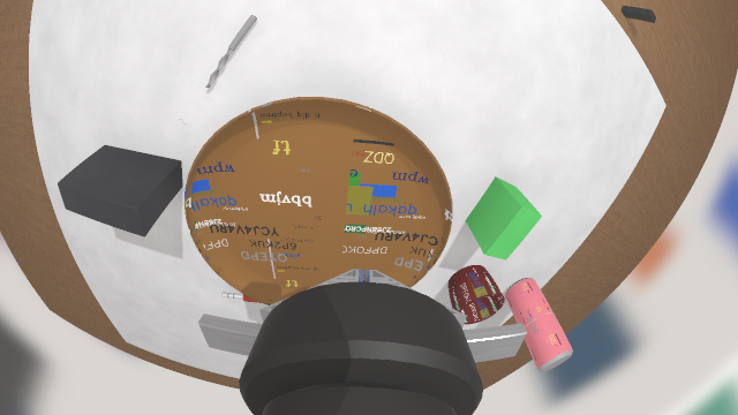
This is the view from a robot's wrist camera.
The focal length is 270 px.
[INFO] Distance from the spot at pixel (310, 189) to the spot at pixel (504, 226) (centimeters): 16
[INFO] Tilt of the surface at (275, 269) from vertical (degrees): 90
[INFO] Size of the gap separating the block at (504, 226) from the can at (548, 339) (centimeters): 14
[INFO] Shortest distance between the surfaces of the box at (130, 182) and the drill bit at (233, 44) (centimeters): 7
